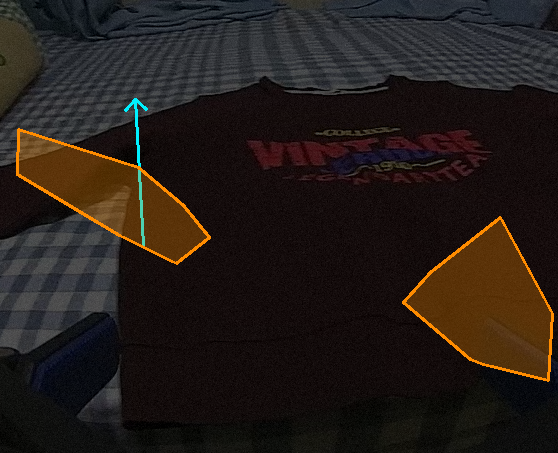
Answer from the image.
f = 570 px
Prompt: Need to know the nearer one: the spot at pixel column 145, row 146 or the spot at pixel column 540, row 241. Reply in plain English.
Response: It's the spot at pixel column 540, row 241.

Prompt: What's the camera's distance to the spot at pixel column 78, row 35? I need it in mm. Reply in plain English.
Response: 1423 mm from the camera.

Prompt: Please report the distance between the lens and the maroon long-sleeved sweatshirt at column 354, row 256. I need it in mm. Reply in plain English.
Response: About 439 mm from the camera.

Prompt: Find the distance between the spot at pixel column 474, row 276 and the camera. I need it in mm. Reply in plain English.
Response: 407 mm from the camera.

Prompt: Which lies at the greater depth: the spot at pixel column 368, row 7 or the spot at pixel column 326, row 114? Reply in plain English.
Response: The spot at pixel column 368, row 7 sits farther back.

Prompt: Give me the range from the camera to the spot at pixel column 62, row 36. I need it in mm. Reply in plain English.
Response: It's 1450 mm away.

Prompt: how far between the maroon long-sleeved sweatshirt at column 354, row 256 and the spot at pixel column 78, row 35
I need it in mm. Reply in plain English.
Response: Roughly 1282 mm in a straight line.

